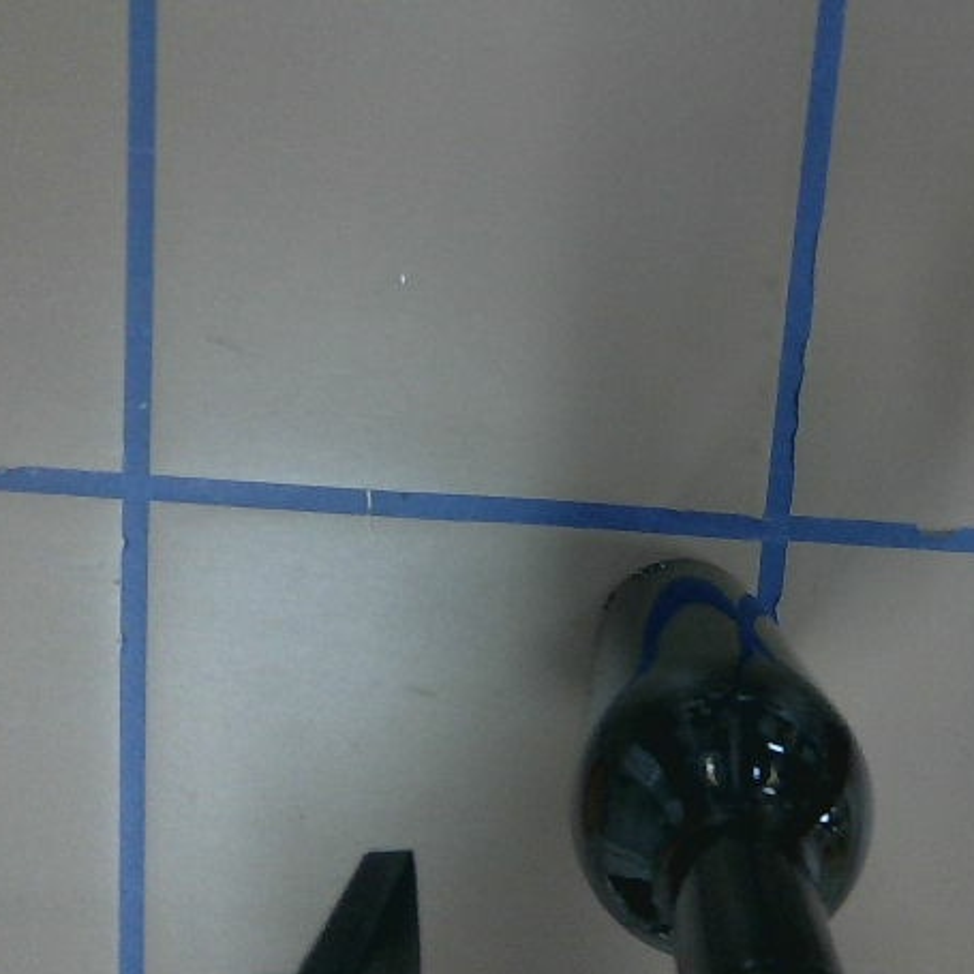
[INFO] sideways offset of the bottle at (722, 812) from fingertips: 0.7 cm to the right
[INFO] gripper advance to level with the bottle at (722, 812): 4.4 cm
